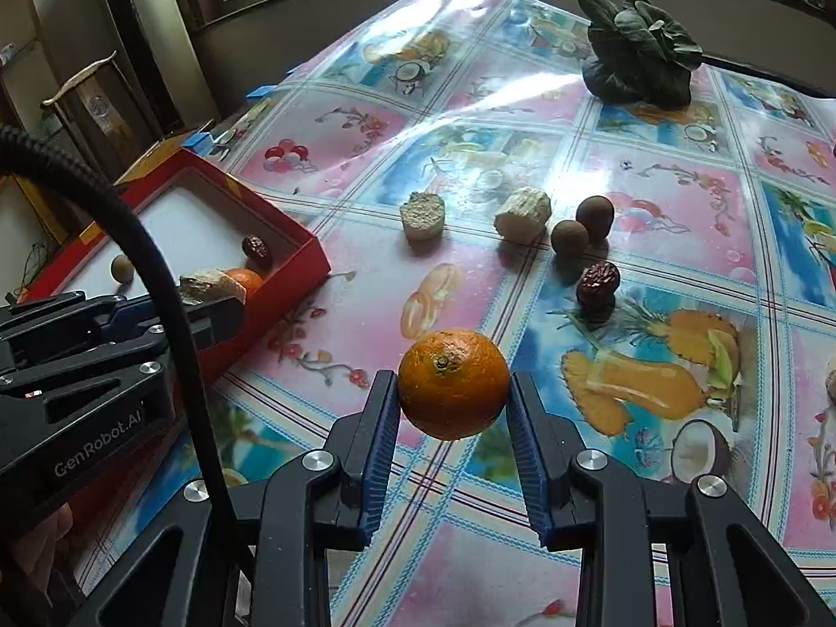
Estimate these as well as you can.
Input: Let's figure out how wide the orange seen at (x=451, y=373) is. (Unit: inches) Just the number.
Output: 1.3
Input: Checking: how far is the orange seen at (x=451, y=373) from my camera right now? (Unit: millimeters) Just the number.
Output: 109
